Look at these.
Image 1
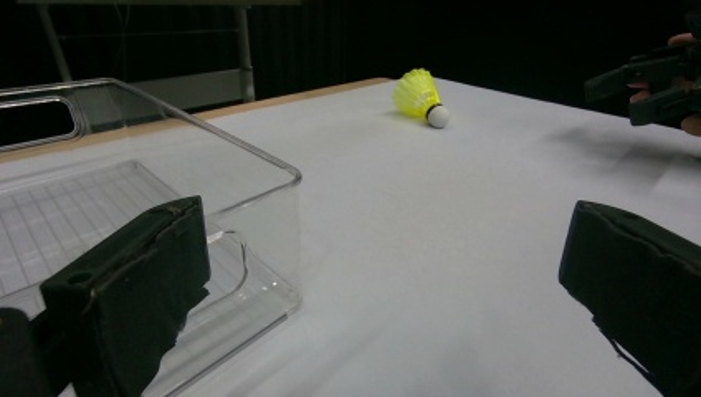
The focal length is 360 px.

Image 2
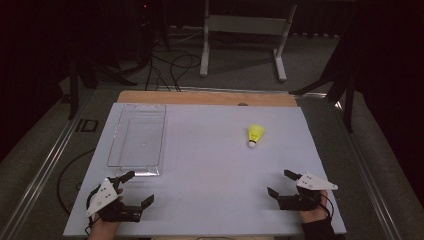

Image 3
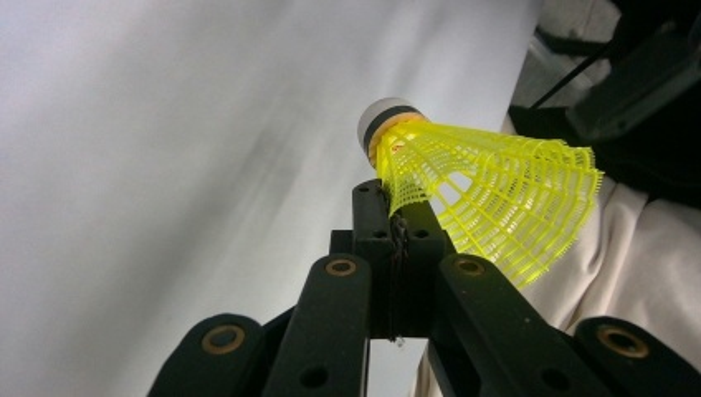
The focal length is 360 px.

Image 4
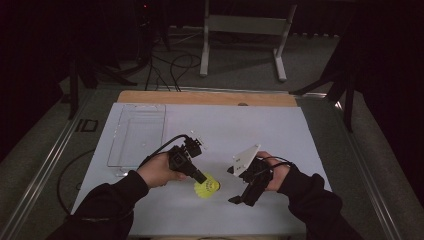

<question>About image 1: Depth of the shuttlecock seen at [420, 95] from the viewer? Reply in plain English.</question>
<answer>That's 46.1 cm.</answer>
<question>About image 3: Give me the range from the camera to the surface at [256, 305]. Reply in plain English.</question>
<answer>It's about 18.9 cm away.</answer>
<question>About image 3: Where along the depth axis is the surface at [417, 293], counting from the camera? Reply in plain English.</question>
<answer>8.3 cm, roughly.</answer>
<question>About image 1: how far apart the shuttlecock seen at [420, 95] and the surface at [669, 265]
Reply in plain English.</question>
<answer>Straight line: 42.5 cm.</answer>
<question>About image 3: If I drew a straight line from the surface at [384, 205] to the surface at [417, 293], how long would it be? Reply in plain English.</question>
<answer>Estimated: 2.8 cm.</answer>
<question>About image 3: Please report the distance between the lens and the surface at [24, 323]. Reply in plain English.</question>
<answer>Roughly 14.8 cm from the viewpoint.</answer>
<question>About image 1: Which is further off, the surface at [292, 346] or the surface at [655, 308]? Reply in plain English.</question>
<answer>Looks like the surface at [292, 346].</answer>
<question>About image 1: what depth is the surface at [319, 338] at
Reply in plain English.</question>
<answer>17.6 cm, roughly.</answer>
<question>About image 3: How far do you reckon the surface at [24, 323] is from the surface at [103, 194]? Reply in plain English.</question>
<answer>Best guess: 6.0 cm.</answer>
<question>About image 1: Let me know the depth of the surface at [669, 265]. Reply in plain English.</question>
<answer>Roughly 6.4 cm from the viewpoint.</answer>
